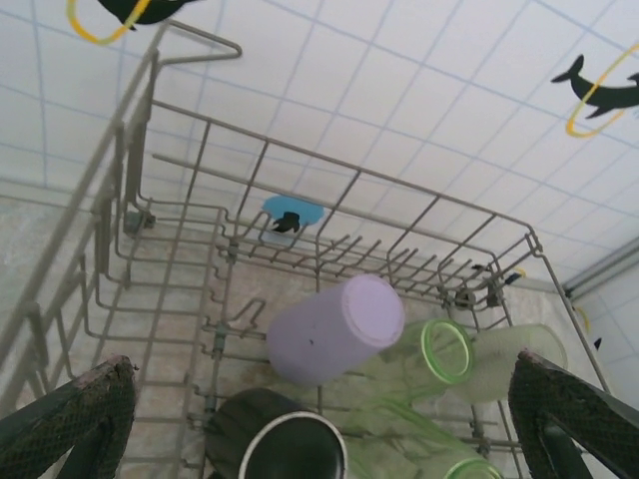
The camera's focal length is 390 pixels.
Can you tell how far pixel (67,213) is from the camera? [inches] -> 7.1 in
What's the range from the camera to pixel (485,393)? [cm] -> 42.5 cm
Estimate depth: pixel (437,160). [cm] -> 51.1 cm
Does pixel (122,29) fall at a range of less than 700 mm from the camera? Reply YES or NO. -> YES
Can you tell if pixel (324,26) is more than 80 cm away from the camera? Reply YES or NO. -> NO
